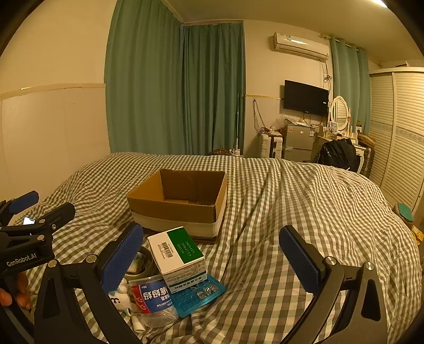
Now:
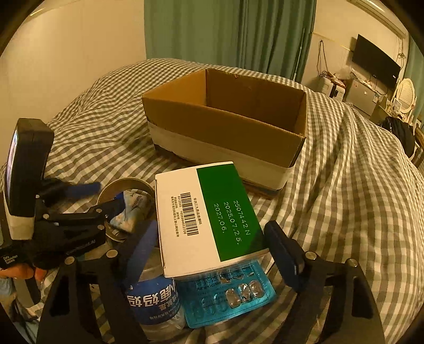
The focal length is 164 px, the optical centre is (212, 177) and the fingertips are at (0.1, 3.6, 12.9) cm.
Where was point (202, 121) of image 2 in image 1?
[164, 209]
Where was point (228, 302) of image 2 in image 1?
[199, 297]
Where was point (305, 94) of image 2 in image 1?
[226, 172]
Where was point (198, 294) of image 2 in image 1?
[181, 298]
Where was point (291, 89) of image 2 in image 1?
[215, 173]
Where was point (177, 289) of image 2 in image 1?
[169, 294]
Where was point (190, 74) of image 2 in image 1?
[150, 176]
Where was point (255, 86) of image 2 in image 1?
[193, 176]
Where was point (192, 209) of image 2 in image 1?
[168, 248]
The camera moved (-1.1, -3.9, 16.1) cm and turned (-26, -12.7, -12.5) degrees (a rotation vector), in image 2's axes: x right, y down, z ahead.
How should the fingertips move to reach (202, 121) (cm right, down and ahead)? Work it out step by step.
In image 1: (164, 209)
Lens distortion: small
Corrected for the turn = (164, 209) rotated by (26, 12.7, 12.5) degrees = (204, 126)
Disparity in y = 126 − 121 = 5 px, too small to triangulate
Estimated depth ≈ 16.9 cm
Right of the camera ≈ -1.1 cm
Down from the camera ≈ -6.1 cm
From the fingertips = (right, down, depth) − fingertips = (-1.1, -6.1, 16.9) − (0.1, 3.6, 12.9) = (-1.2, -9.7, 4.0) cm
Between the fingers? no
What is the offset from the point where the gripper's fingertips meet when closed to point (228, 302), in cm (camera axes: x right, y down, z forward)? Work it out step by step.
In image 1: (199, 297)
Lens distortion: significant, but it mostly cancels in the depth
Corrected for the turn = (199, 297) rotated by (26, 12.7, 12.5) degrees = (221, 206)
Disparity in y = 206 − 302 = -96 px
Pixels from centre = 206 − 177 = 29 px
Depth = (focal length × move down − pixels from centre × move ahead) ÷ disparity = (164 × (-3.9) − 29 × 16.1) ÷ (-96) = (-639.6 − 466.9) ÷ (-96) = -1106.5 ÷ (-96) = 11.5 cm
Right of the camera ≈ 1.5 cm
Down from the camera ≈ 11.3 cm
From the fingertips = (right, down, depth) − fingertips = (1.5, 11.3, 11.5) − (0.1, 3.6, 12.9) = (1.4, 7.7, -1.4) cm
Between the fingers? no
